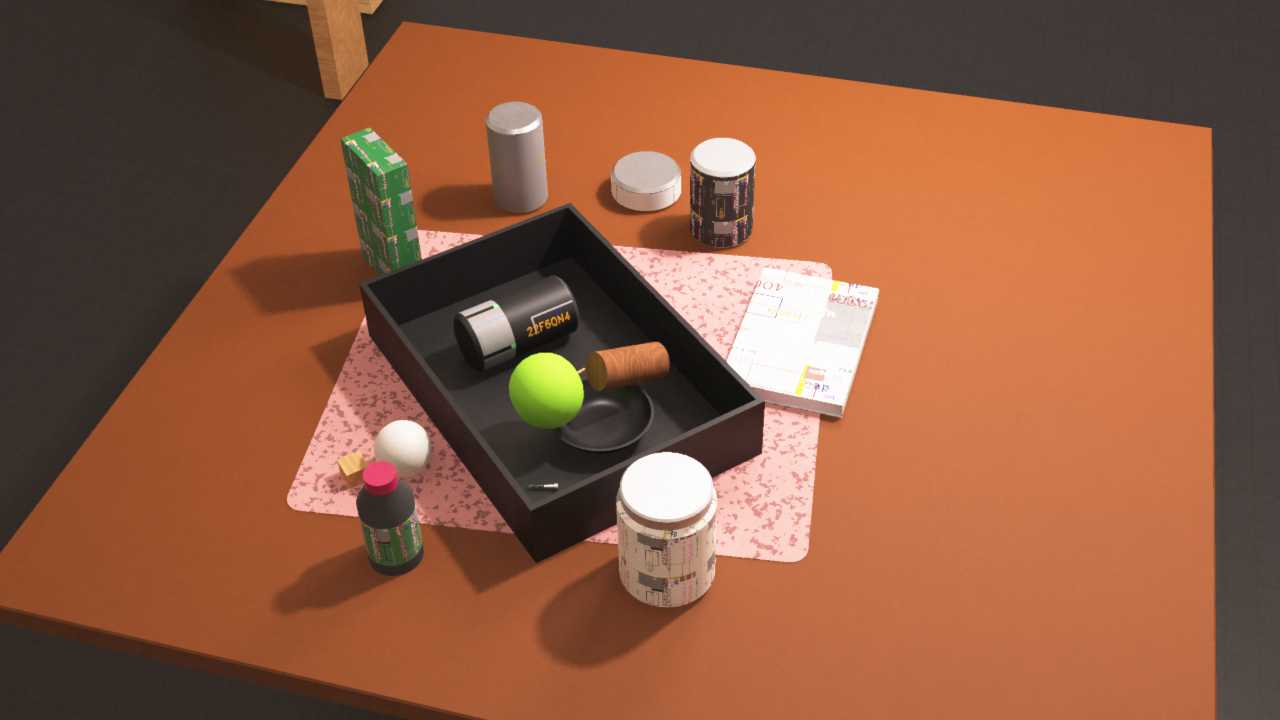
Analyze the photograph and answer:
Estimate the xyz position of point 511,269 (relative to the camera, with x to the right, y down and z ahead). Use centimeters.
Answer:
(-14.6, -10.3, 167.0)

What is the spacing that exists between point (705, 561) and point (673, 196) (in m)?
0.594

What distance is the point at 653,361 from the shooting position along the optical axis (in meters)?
1.503

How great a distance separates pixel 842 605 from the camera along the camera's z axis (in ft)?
4.406

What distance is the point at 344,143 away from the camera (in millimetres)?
1603

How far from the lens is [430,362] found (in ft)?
5.195

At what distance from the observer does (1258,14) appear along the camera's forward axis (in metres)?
3.255

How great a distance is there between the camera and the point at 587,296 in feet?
5.441

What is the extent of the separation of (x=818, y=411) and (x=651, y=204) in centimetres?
38.1

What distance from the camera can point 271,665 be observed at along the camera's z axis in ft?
4.285

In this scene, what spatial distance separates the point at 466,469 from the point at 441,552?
106 millimetres

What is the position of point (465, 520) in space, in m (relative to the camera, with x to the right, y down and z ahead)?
(-0.169, 0.155, 1.424)

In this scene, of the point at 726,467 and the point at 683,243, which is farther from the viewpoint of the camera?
the point at 683,243

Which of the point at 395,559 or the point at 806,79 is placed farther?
the point at 806,79

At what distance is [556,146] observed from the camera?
1.880 metres

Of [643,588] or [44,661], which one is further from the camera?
[44,661]

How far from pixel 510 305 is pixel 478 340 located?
0.176 feet
